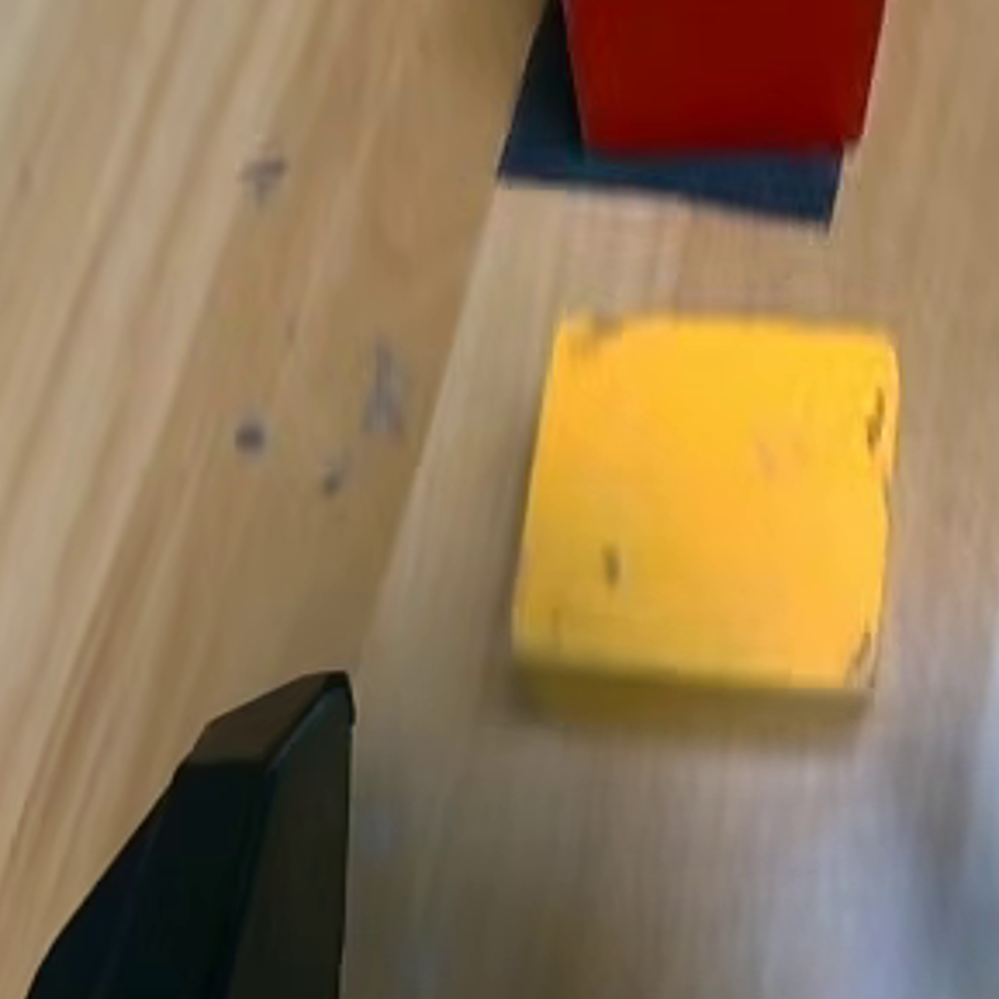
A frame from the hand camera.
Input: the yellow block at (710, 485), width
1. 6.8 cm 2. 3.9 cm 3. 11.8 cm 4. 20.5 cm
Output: 2
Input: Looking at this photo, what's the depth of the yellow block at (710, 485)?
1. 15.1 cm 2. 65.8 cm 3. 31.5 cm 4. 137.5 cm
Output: 1
